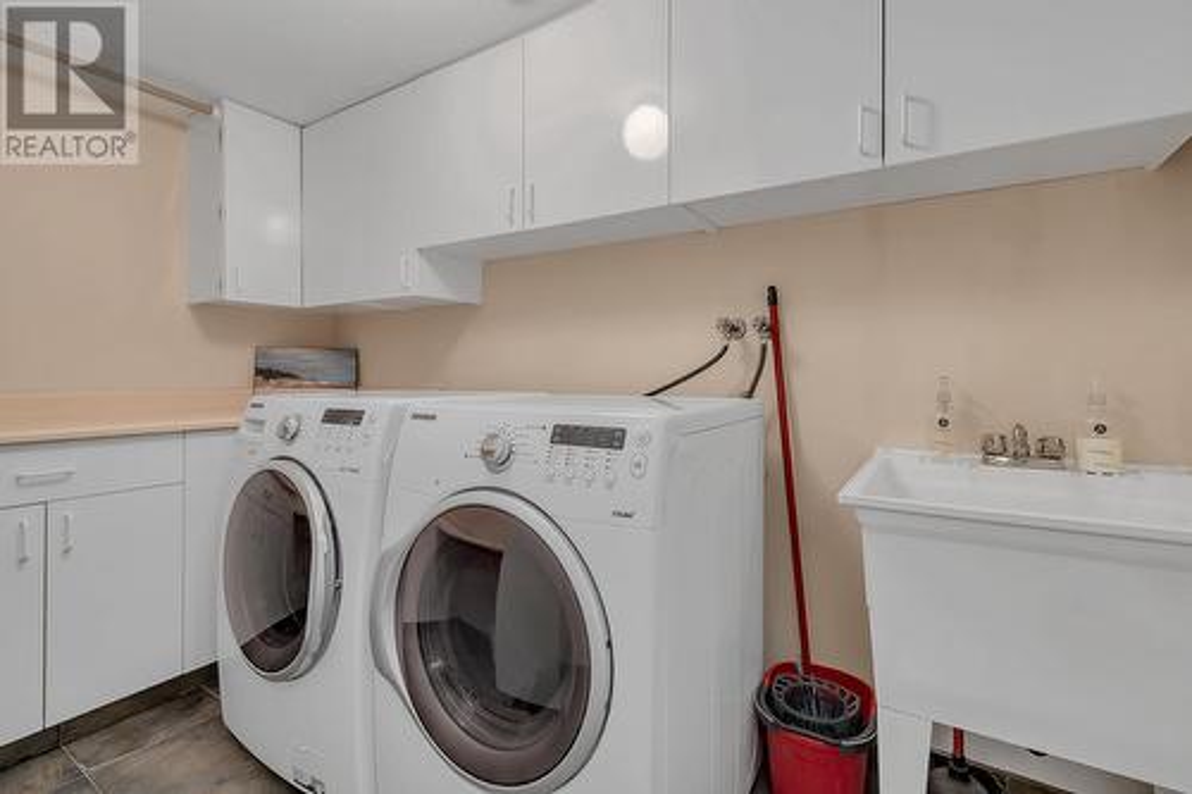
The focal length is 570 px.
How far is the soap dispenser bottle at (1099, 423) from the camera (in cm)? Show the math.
Endpoints: (1096, 382), (1095, 474)
True size ≈ 21.2 cm
Size in the image = √((1096 - 1095)² + (474 - 382)²) = 92 px
Depth = focal length · true size / size in the image = 570 · 21.2 / 92 = 131.3 cm
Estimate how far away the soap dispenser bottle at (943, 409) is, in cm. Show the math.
Endpoints: (943, 375), (943, 453)
True size ≈ 20.7 cm
Size in the image = 453 - 375 = 78 px
Depth = focal length · true size / size in the image = 570 · 20.7 / 78 = 151.3 cm
